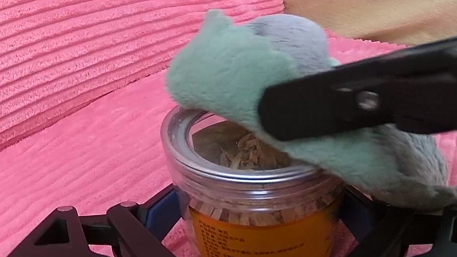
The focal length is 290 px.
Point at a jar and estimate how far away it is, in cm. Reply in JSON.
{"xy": [249, 212], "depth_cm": 9.3}
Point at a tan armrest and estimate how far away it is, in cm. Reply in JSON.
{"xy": [390, 11], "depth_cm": 59.2}
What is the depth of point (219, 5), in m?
0.552
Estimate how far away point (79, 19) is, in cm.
32.5
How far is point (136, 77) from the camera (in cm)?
43.1
